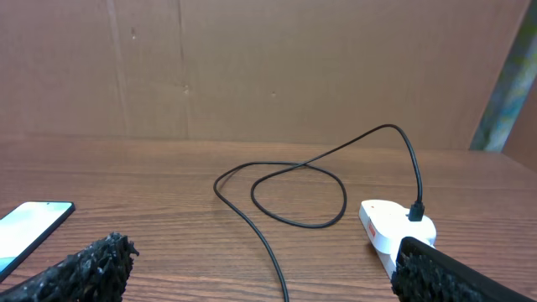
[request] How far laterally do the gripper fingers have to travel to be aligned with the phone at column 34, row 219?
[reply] From here, 30.9 cm to the left.
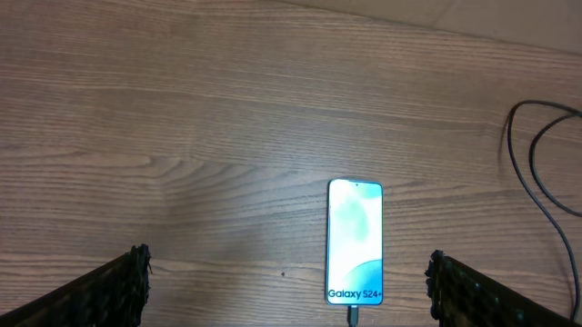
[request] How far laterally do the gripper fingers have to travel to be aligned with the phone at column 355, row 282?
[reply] From here, 8.0 cm to the right.
